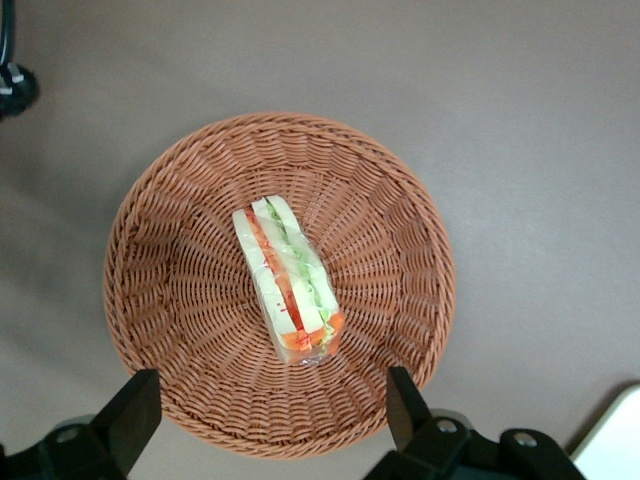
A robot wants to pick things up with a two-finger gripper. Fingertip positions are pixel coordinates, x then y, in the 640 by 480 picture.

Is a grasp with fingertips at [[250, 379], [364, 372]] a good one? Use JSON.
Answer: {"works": false, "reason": "misses"}

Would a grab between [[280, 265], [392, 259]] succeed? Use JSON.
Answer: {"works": false, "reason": "slips"}

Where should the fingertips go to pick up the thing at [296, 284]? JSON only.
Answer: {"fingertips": [[242, 297], [355, 286]]}

